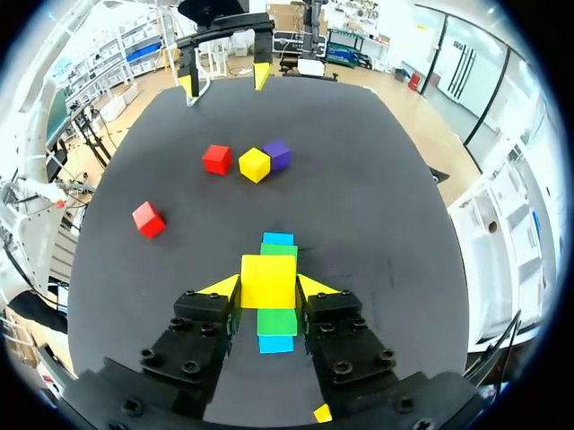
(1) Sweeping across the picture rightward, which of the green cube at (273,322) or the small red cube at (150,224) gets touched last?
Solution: The green cube.
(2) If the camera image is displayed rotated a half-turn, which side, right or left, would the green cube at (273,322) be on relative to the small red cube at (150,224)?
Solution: Left.
